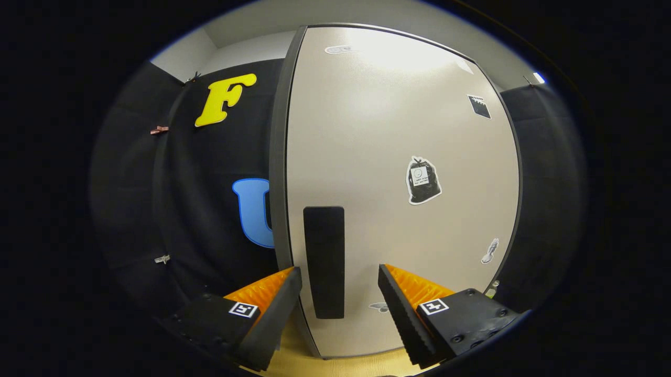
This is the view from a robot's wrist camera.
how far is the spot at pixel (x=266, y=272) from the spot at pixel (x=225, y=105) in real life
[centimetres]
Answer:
About 81.6 centimetres, straight-line.
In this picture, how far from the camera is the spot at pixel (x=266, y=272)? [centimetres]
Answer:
58.4 centimetres, roughly.
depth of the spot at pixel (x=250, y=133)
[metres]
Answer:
I'd estimate 0.548 metres.
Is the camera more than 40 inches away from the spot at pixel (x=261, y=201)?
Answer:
no
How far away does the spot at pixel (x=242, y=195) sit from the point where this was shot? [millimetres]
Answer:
I'd say 569 millimetres.
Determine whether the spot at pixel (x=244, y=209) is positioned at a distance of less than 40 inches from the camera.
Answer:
yes
